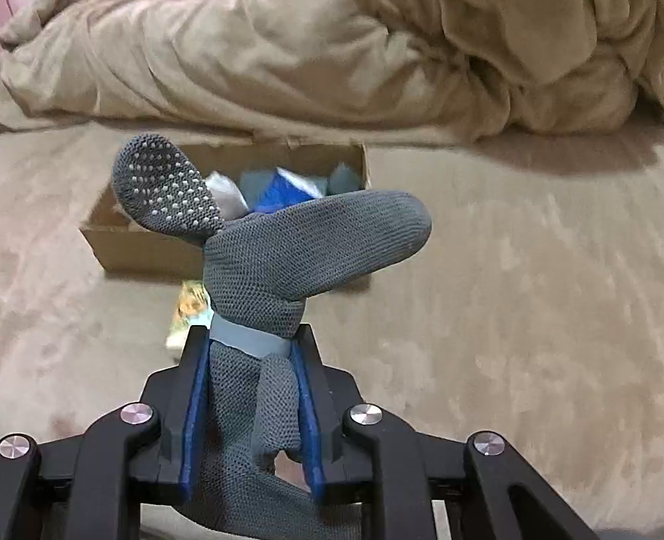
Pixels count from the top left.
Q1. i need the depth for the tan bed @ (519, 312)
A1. roughly 33.2 centimetres

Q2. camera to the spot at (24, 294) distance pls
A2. roughly 34.3 centimetres

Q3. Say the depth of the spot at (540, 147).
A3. roughly 49.1 centimetres

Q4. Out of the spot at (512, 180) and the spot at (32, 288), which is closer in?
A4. the spot at (32, 288)

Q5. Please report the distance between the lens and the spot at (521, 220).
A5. roughly 40.3 centimetres

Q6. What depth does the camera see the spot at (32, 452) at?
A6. roughly 5.7 centimetres

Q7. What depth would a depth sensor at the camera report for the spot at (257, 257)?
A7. roughly 10.4 centimetres

